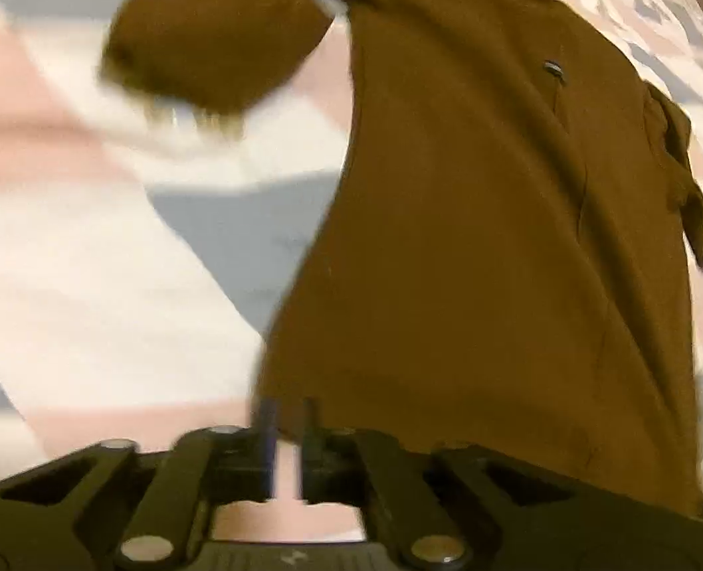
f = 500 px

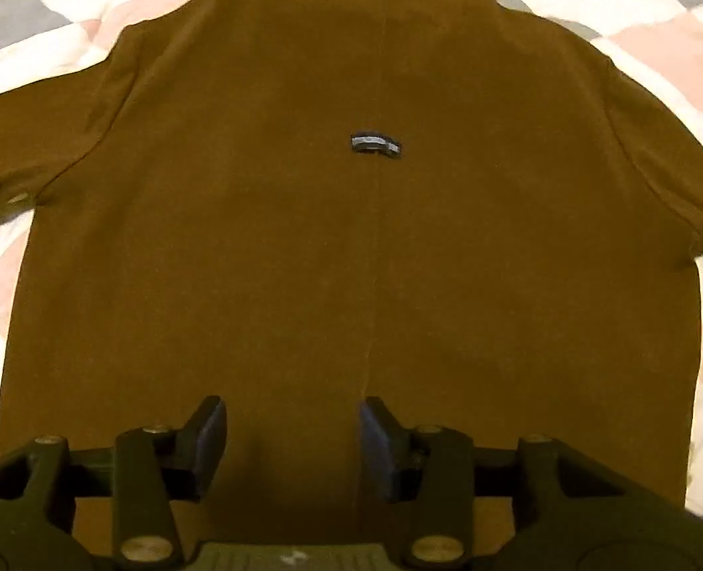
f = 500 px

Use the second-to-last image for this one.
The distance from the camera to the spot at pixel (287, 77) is 31 cm.
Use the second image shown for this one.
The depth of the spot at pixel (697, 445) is 24 cm.
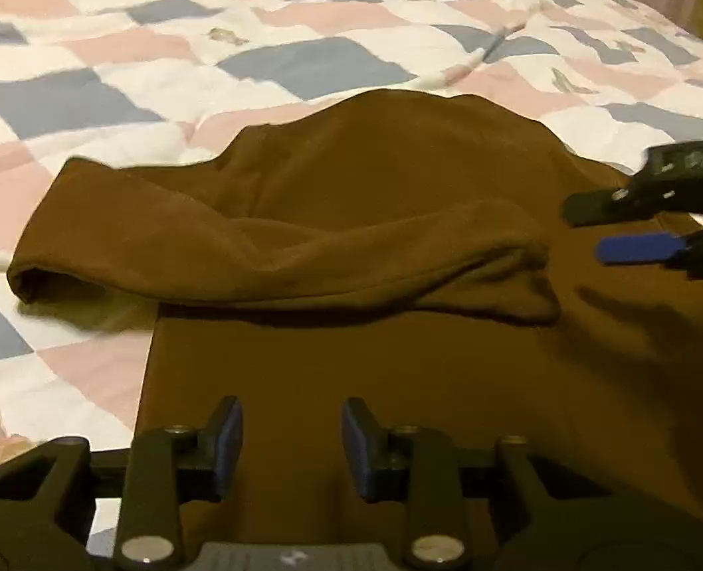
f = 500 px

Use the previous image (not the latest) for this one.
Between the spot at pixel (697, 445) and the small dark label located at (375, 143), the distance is 27 cm.
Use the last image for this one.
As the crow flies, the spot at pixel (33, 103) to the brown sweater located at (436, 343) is 41 cm.
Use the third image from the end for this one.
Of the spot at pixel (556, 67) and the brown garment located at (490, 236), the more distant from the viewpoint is the spot at pixel (556, 67).
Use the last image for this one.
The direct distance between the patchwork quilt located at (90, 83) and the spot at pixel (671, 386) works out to 55 cm.
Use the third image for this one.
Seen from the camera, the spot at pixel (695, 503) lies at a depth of 21 cm.
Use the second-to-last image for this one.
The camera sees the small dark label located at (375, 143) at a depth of 29 cm.
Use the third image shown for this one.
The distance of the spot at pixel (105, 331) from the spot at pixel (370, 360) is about 14 cm.
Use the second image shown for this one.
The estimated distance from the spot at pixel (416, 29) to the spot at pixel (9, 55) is 35 cm.
